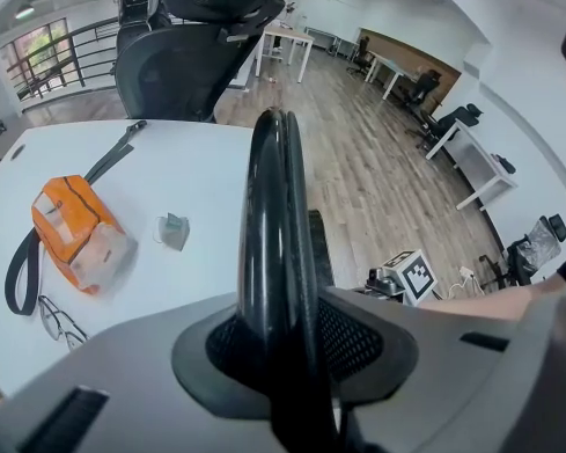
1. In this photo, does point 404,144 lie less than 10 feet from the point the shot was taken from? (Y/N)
Y
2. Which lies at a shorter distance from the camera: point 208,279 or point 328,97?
Point 208,279 is nearer the lens.
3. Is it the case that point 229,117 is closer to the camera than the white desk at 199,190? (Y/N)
N
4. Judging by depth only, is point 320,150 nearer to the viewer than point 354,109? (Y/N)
Y
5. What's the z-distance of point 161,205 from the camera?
That's 0.8 feet.
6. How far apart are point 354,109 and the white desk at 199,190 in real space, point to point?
Around 9.5 feet, point to point.
